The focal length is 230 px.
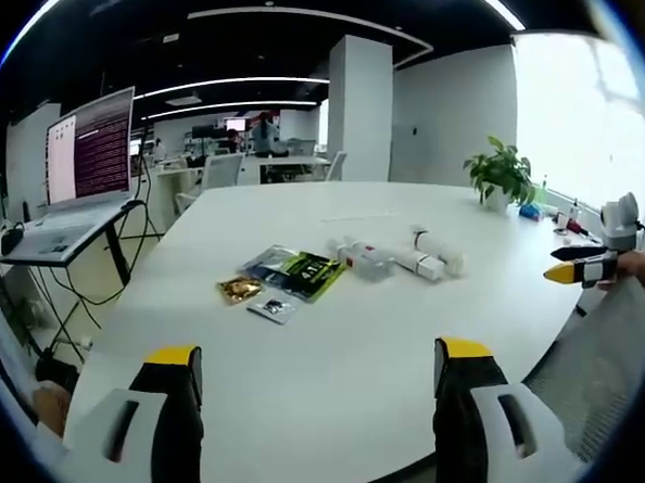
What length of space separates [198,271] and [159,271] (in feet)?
0.292

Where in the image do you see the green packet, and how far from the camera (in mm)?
(305, 272), 383 mm

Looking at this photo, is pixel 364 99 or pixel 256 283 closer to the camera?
pixel 256 283

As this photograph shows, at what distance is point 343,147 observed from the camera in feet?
9.401

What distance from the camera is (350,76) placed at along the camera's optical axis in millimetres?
2476

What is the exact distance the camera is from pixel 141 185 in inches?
74.14

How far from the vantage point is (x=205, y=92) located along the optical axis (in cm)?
447.4

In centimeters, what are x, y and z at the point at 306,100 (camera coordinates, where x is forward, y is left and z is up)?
(537.5, 41.1, 381.5)

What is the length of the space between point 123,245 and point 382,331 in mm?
2952

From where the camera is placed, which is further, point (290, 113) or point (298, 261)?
point (290, 113)

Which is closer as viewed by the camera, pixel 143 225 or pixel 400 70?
pixel 143 225

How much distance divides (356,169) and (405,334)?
301.4 centimetres

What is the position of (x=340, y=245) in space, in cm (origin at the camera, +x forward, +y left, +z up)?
(42.6, -3.3, -0.8)

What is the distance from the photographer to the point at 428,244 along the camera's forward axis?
43.8 cm

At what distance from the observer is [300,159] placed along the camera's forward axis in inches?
113.11

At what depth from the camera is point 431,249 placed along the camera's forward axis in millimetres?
428

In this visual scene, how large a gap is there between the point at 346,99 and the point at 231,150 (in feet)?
7.463

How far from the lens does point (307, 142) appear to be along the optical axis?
3645 millimetres
